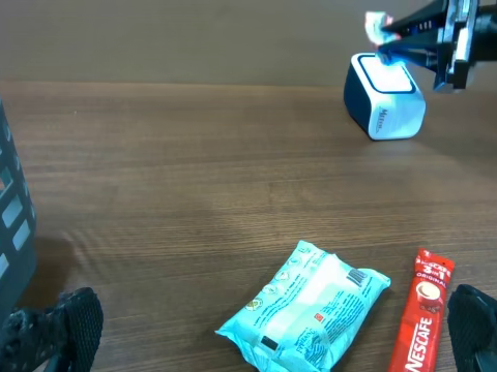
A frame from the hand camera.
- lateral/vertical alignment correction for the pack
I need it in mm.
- 127 mm to the right / 72 mm up
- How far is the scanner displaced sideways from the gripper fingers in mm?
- 153 mm to the right
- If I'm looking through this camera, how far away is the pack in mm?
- roughly 422 mm
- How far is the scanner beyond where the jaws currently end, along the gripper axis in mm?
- roughly 397 mm
